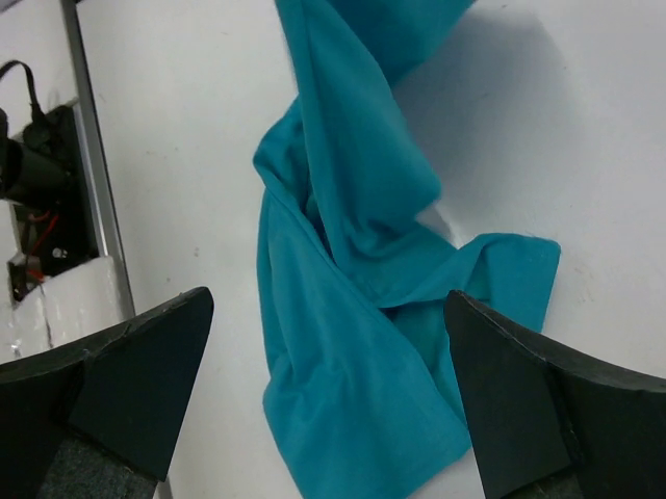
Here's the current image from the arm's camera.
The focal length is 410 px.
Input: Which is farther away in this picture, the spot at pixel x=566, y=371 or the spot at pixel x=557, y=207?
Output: the spot at pixel x=557, y=207
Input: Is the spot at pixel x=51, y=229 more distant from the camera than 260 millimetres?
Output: yep
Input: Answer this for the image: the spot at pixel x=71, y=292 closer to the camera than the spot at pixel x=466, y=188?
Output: nope
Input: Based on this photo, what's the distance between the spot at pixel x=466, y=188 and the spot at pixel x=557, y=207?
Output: Just about 70 millimetres.
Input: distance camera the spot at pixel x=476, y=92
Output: The spot at pixel x=476, y=92 sits about 350 millimetres away.
